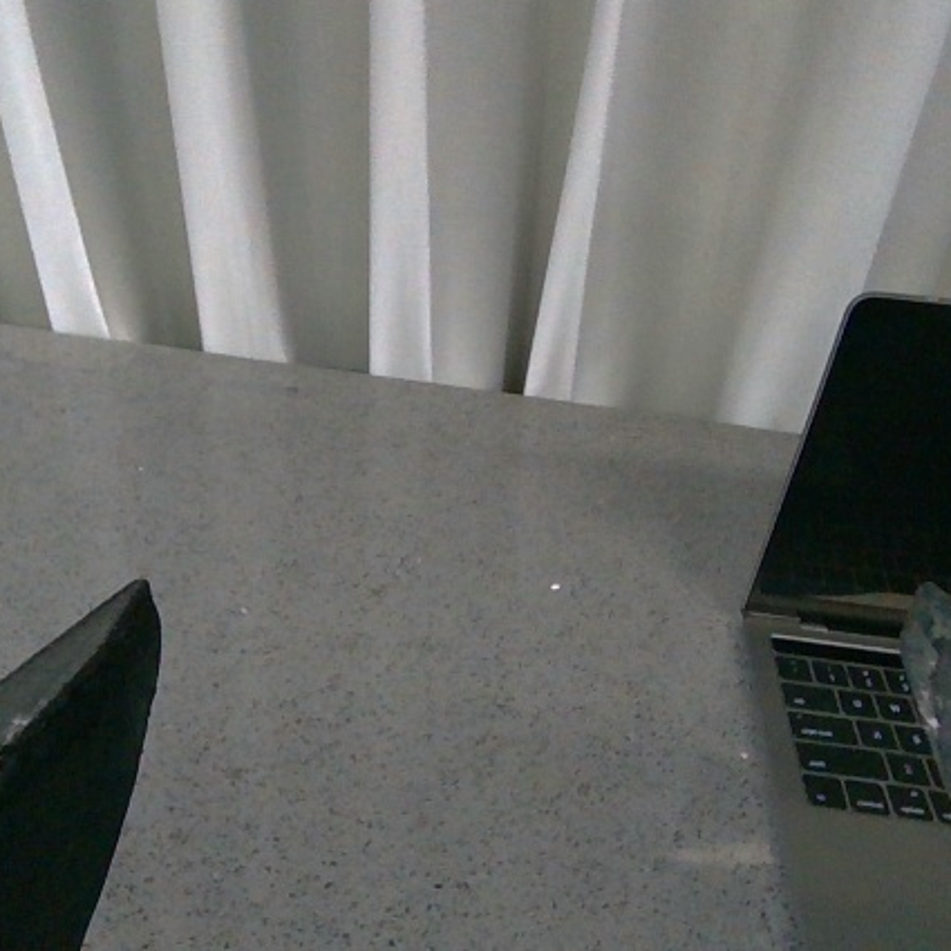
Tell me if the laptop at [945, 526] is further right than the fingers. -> yes
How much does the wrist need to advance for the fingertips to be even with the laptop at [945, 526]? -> 282 mm
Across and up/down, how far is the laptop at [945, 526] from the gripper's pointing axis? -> right by 245 mm, down by 195 mm
